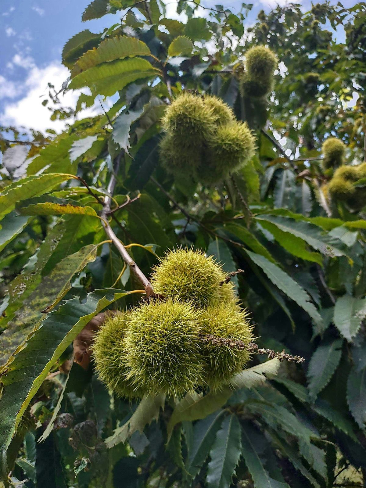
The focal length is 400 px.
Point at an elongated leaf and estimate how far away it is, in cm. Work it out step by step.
Pixel: (220, 397)
Opposite edges: (167, 427), (279, 362)
Size in pixels = √((279 − 167)² + (427 − 362)²) = 129 px
Real size ≈ 10.8 cm
Distance from the camera = focal length × real size / size in pixels = 400 × 10.8 / 129 = 33.5 cm
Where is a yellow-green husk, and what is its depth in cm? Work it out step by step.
Pixel: (165, 348)
Opposite edges: (161, 300), (169, 396)
Size in pixels = √((169 − 161)² + (396 − 300)²) = 96 px
Real size ≈ 6.9 cm
Distance from the camera = focal length × real size / size in pixels = 400 × 6.9 / 96 = 28.8 cm
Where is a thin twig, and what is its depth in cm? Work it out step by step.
Pixel: (116, 239)
Opposite edges: (116, 158), (147, 296)
Size in pixels = √((147 − 116)² + (296 − 158)²) = 141 px
Real size ≈ 12.6 cm
Distance from the camera = focal length × real size / size in pixels = 400 × 12.6 / 141 = 35.7 cm
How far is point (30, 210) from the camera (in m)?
0.360
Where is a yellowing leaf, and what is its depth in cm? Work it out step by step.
Pixel: (110, 53)
Opposite edges: (71, 69), (143, 42)
Size in pixels = √((143 − 71)² + (69 − 42)²) = 77 px
Real size ≈ 9.4 cm
Distance from the camera = focal length × real size / size in pixels = 400 × 9.4 / 77 = 48.8 cm
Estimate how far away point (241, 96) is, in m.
0.632
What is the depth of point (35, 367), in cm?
28.4
